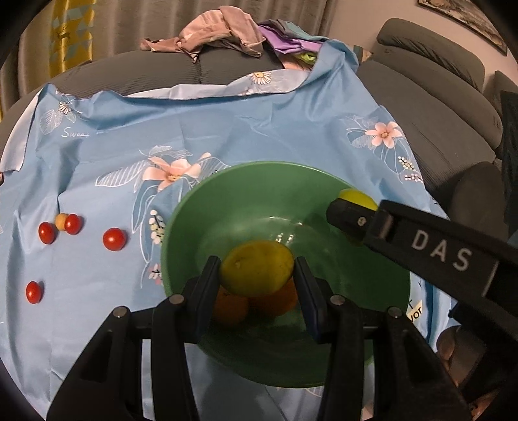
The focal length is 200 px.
Suppose the cloth near column 101, row 129 gets flicked horizontally so it leaves the picture as soon as possible. Does it go right or left?
=> Left
Does the right half of the photo contain less or more of the cloth near column 101, row 129 than the left half?
=> Less
